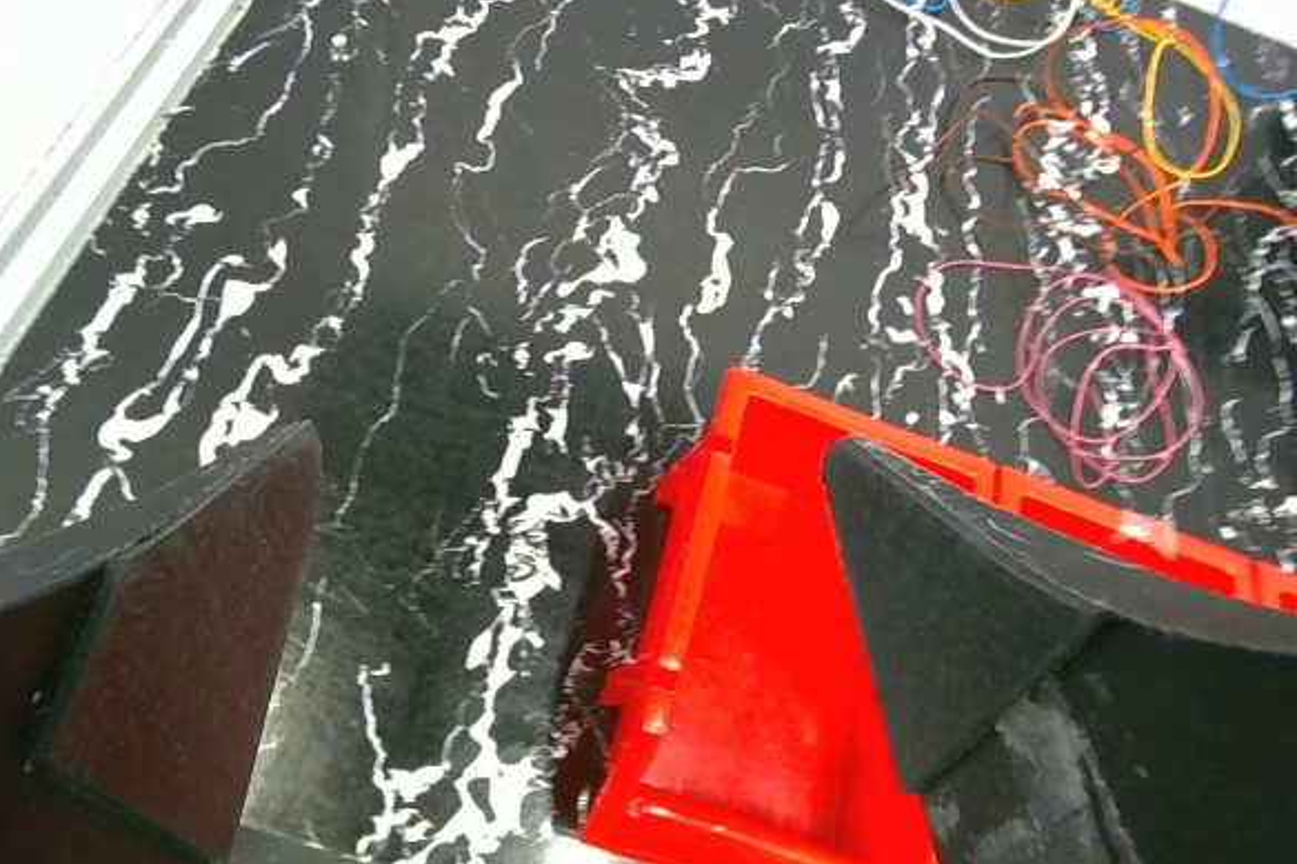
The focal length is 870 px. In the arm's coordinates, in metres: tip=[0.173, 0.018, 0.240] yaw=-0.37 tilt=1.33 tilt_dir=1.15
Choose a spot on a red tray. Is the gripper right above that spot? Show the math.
Red tray: at (751, 760)
Spot straight below the gripper: (461, 637)
Error right in the image ≈ 0.123 m
Error up in the image ≈ -0.044 m
Image right, in the arm's axes = (cos(yaw), sin(yaw)) = (cos(-0.37), sin(-0.37)) = (0.932, -0.362)
Image up, in the arm's axes = (-sin(yaw), cos(yaw)) = (0.362, 0.932)
Move = error right · image right + error up · image up = 0.123 · (0.932, -0.362) + (-0.044) · (0.362, 0.932) = (0.099, -0.086) m
Target = tip + move = (0.173, 0.018) + (0.099, -0.086) = (0.272, -0.068) m
Length of the move = √(0.099² + (-0.086)²) = 0.131 m
Lined up (within 0.02 m)? 0.131 ≥ 0.02, so no
